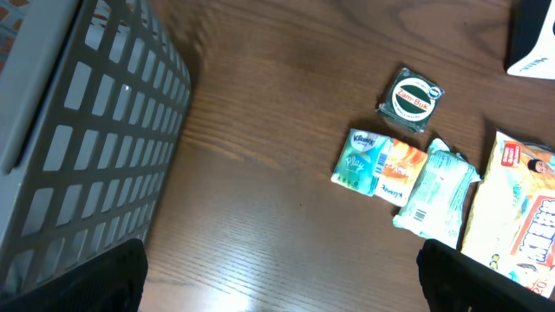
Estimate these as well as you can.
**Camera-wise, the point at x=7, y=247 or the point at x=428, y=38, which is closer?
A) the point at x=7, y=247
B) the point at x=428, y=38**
A

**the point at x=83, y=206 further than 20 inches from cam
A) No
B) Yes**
A

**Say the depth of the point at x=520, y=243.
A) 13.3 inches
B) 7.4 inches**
A

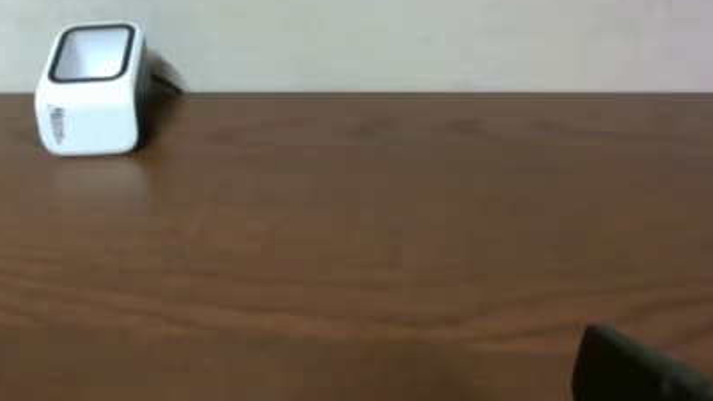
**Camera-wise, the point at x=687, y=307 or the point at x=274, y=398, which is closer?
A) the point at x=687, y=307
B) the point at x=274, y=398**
B

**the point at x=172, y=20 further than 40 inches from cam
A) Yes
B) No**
B

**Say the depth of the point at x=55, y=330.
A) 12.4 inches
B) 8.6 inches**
A

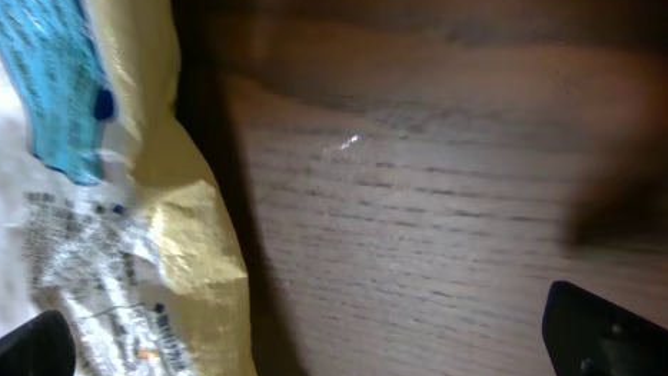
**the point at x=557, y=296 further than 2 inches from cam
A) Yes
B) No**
A

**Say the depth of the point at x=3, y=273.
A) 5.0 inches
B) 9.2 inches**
A

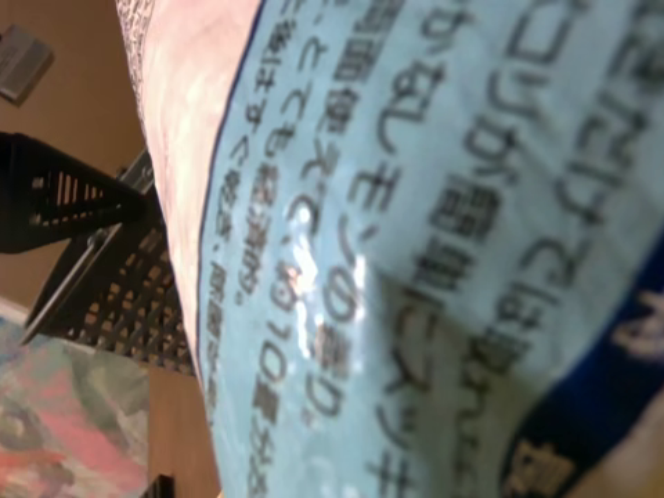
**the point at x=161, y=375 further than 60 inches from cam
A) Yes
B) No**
B

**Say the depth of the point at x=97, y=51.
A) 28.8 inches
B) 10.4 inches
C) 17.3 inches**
A

